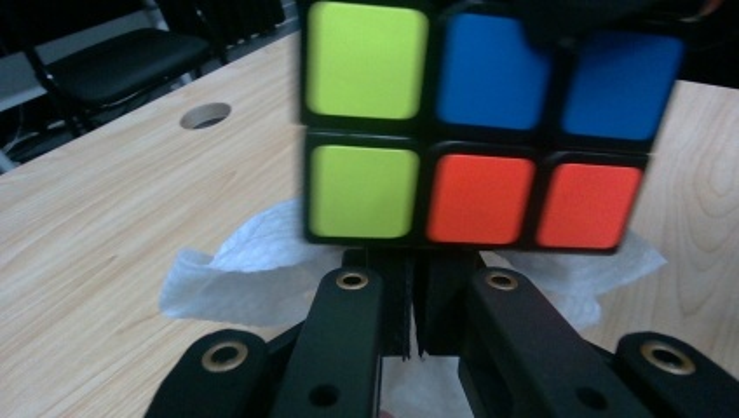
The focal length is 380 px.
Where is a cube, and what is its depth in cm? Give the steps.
Location: (471, 131)
Opposite edges: (305, 127), (659, 127)
Size in pixels = 659 - 305 = 354 px
Real size ≈ 4.6 cm
Distance = focal length * real size / size in pixels = 380 * 4.6 / 354 = 4.9 cm
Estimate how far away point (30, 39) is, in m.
0.849
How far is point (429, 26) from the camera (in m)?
0.043
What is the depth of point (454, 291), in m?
0.092
